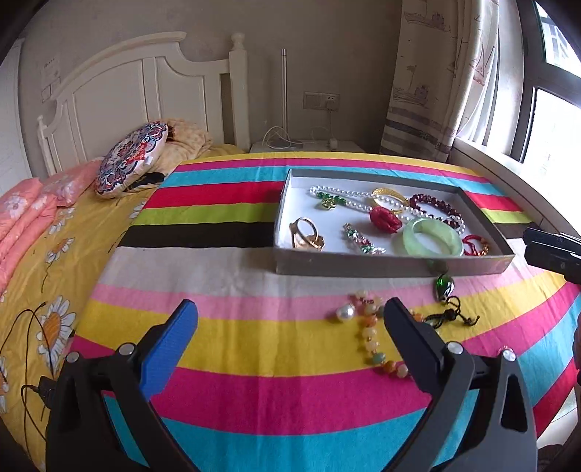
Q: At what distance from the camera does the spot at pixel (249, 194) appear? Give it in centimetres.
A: About 32.1 centimetres.
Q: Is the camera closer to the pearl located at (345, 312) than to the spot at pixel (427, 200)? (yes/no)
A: Yes.
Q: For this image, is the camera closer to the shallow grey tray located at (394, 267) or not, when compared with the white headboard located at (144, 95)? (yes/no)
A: Yes.
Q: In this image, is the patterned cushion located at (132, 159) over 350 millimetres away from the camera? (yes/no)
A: Yes.
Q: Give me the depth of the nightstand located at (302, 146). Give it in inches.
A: About 37.7 inches.
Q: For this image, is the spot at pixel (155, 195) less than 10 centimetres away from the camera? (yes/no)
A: No.
